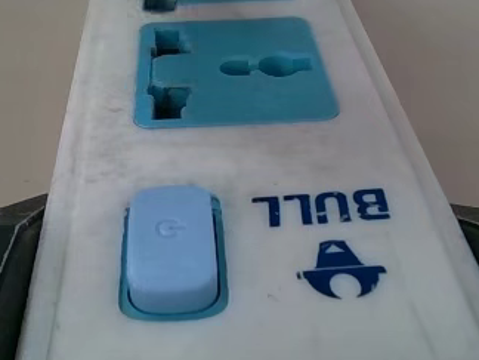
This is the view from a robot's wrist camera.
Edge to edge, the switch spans 1.1 cm.
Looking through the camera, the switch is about 6.9 cm away.
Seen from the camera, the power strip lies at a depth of 7.7 cm.
